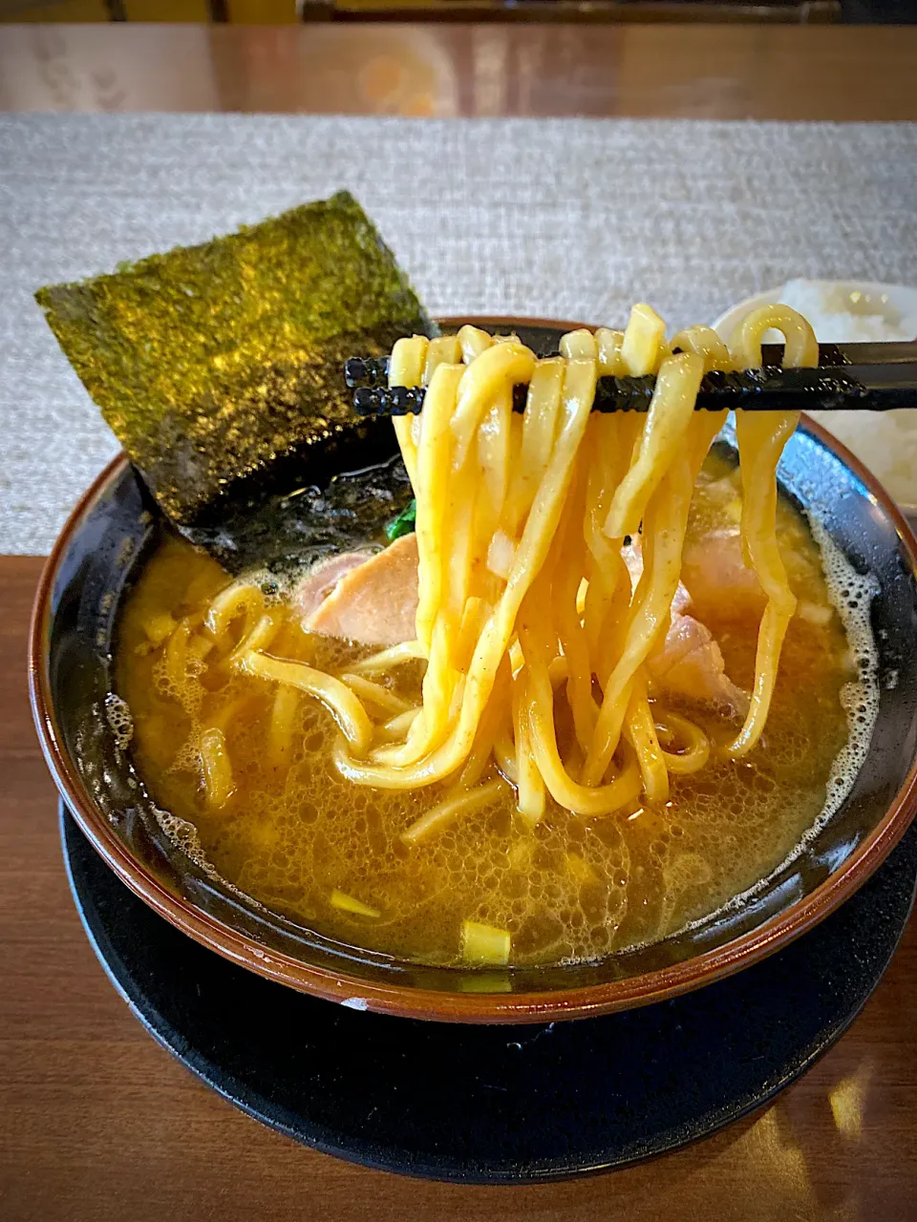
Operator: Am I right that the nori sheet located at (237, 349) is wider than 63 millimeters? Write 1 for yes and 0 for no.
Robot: 1
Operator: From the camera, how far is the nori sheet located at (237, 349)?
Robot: Looks like 334 millimeters.
